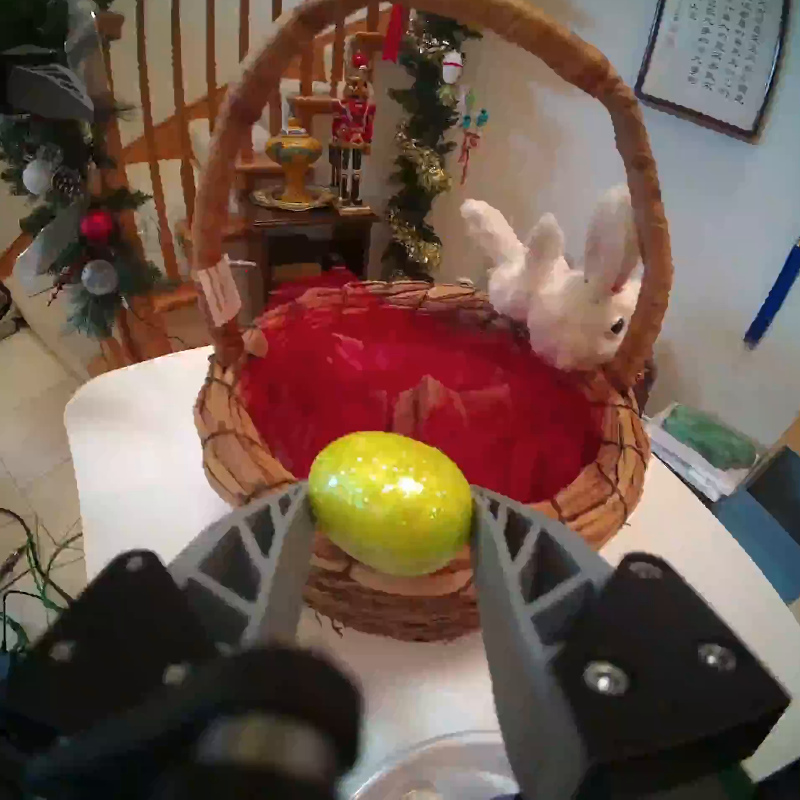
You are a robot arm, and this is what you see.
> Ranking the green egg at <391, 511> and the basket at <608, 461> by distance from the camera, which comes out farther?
basket
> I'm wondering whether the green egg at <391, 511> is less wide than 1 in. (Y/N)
N
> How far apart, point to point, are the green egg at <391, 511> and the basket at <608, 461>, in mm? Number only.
139
